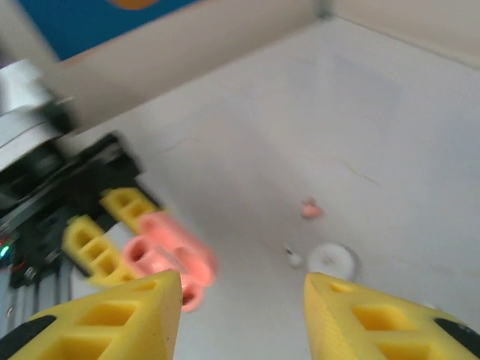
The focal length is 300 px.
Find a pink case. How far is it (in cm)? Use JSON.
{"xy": [163, 247], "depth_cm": 18.1}
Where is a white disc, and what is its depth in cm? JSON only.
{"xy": [331, 259], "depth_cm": 31.1}
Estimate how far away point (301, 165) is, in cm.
43.5
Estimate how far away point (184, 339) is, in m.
0.313
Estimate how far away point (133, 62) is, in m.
0.672
